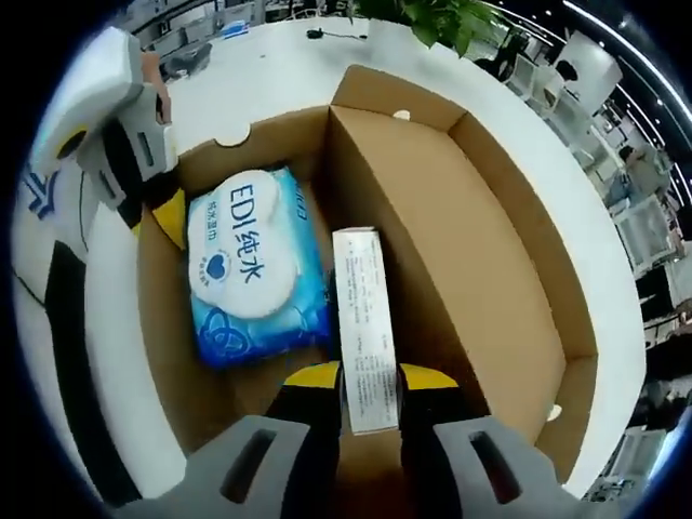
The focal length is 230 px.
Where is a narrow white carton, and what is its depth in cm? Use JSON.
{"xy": [359, 265], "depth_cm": 12.9}
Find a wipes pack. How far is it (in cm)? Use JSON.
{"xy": [255, 267], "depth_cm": 12.1}
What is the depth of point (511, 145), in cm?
33.4
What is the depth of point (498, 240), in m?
0.159
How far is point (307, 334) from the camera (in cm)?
12.7
